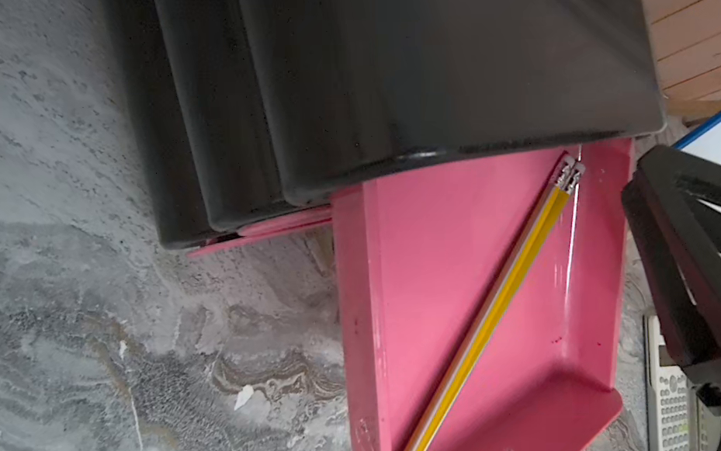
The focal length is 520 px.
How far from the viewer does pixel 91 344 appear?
253 mm

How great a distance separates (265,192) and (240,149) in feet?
0.053

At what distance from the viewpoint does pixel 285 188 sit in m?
0.166

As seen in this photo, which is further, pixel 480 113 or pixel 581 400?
pixel 581 400

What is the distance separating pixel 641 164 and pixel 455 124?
0.096 metres

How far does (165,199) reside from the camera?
247 millimetres

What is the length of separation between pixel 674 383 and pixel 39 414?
572 mm

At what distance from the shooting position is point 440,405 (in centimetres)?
21.9

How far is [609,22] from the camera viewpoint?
0.195 meters

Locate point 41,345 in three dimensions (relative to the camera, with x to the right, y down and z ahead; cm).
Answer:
(-12.9, 4.7, 24.4)

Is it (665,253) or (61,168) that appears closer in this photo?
(665,253)

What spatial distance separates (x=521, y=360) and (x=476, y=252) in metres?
0.073

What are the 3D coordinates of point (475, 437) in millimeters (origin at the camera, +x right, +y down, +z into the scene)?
(56, 97, 243)

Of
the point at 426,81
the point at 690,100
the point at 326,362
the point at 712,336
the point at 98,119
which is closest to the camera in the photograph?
the point at 426,81

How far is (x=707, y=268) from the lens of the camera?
6.32 inches

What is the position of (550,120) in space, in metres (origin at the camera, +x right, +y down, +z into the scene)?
(0.063, -0.032, 0.165)

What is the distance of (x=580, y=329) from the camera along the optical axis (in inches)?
10.74

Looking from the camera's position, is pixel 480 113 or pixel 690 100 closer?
pixel 480 113

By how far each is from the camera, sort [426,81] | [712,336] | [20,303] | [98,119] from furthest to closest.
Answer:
[98,119]
[20,303]
[712,336]
[426,81]

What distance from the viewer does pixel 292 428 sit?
297mm

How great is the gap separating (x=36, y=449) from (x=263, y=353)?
3.92 inches

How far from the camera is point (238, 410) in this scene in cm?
28.3

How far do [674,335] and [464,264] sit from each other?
0.089 metres
